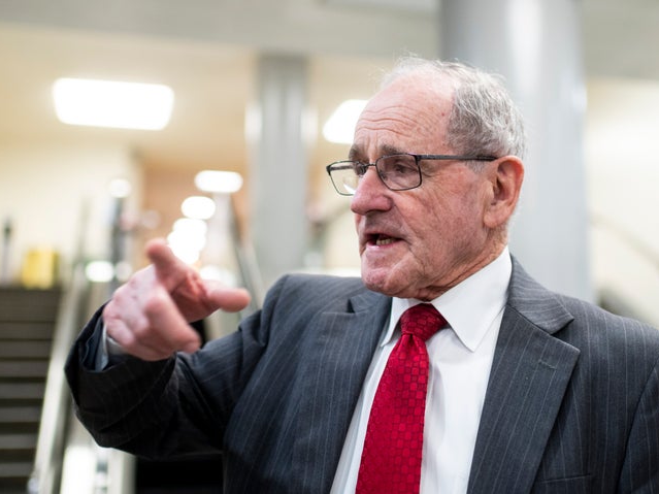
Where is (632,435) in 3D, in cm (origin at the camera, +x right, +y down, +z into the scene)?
(66, 41, 143)

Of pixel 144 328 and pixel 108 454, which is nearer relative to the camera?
pixel 144 328

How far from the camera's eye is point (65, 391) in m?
4.63

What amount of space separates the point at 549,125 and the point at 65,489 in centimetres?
320

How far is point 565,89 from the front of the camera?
382 centimetres

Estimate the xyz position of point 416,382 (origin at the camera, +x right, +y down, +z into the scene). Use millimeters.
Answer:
(199, 310, 1526)

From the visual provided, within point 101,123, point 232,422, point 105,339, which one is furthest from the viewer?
point 101,123

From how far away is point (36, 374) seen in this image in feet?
21.4

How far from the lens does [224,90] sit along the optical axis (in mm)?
10074

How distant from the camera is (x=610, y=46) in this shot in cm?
822

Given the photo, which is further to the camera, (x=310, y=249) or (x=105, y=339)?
(x=310, y=249)

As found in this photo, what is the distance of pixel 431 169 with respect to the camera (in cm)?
161

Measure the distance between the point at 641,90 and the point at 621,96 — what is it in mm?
374

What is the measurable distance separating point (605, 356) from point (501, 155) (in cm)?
55

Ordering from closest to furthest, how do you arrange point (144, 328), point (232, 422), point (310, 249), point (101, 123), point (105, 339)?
point (144, 328) < point (105, 339) < point (232, 422) < point (310, 249) < point (101, 123)

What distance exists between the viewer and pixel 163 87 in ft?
32.6

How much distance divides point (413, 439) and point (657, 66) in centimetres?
863

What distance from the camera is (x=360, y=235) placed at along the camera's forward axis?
1665 millimetres

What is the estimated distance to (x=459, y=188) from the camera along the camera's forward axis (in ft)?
5.37

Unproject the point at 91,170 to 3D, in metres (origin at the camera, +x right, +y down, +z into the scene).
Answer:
(-4.88, -1.56, 13.68)

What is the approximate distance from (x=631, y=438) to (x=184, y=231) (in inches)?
1129

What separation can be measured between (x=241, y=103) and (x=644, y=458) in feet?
32.8

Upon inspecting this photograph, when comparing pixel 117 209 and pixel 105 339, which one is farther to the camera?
pixel 117 209
